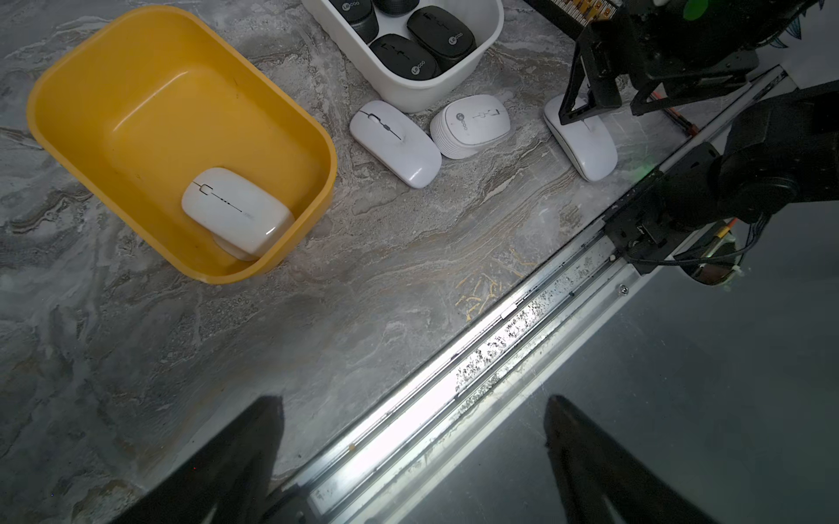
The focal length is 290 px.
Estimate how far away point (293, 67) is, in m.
0.348
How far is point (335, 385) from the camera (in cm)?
29.0
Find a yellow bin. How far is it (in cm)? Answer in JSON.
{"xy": [153, 106], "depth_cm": 31.7}
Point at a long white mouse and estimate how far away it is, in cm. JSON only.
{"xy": [246, 217], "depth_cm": 27.7}
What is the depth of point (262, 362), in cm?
28.6
